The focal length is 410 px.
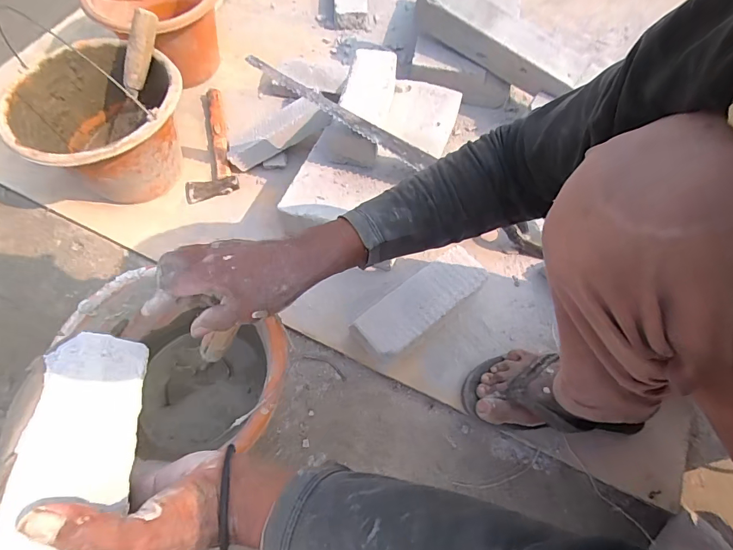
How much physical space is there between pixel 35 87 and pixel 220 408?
59.1cm

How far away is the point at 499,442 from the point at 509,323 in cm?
17.8

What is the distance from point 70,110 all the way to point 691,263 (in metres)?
0.881

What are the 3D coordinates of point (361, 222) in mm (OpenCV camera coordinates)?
(-5, -48, 372)

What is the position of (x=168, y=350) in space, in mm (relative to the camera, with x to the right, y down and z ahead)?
(-264, 101, 545)

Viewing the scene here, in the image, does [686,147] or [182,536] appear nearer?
[686,147]

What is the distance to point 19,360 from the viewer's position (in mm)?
629

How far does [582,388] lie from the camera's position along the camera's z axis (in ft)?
1.472

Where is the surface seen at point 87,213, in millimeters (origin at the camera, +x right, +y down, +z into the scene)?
(-493, -109, 725)

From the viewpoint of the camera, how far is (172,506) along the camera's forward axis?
0.253 metres

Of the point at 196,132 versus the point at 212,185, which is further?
the point at 196,132

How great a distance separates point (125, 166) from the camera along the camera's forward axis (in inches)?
25.15

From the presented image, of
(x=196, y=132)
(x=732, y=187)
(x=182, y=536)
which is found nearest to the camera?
(x=732, y=187)

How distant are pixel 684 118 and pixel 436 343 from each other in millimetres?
451

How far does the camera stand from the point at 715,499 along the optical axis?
0.563 meters

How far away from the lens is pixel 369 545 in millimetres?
257

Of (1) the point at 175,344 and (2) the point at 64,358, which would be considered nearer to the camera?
(2) the point at 64,358

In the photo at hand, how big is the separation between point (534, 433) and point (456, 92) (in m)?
0.621

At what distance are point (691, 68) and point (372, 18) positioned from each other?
0.964 meters

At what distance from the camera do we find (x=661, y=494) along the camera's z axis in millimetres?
542

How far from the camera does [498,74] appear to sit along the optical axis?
2.626 ft

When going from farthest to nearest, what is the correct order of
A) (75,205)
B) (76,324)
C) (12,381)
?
(75,205) → (12,381) → (76,324)

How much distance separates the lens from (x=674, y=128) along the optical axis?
217 mm
